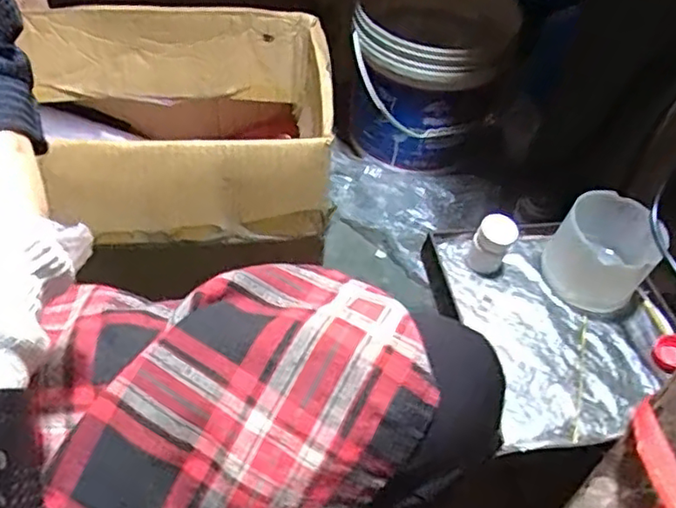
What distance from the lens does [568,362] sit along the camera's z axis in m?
0.593

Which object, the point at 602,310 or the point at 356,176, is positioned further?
the point at 356,176

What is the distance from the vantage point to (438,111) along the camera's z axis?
3.128ft

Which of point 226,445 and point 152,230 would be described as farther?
point 152,230

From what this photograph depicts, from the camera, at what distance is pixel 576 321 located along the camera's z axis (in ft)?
2.042

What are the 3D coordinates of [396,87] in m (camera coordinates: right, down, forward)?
(0.090, -0.256, 0.948)

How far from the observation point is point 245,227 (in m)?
0.672

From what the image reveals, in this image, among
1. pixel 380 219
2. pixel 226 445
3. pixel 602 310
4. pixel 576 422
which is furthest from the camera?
pixel 380 219

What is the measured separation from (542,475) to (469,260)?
10.05 inches

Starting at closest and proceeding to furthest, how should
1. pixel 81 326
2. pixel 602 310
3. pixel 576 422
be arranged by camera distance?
pixel 81 326, pixel 576 422, pixel 602 310

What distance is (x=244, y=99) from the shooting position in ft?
2.775

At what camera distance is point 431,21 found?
104.1 centimetres

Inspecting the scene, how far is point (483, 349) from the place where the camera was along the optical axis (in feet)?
1.239

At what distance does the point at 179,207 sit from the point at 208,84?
268 mm

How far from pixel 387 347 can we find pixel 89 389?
162mm

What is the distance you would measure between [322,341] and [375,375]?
0.108 feet

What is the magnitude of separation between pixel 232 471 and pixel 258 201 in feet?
1.219

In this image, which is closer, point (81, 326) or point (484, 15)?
point (81, 326)

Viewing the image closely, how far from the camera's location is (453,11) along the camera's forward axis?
3.283 ft

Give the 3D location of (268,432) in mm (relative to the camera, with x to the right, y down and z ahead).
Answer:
(-36, 91, 329)

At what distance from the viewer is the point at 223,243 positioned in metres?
0.676

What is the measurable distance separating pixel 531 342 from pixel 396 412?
309mm

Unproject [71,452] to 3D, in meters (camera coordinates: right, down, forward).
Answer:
(-0.136, 0.101, 0.324)
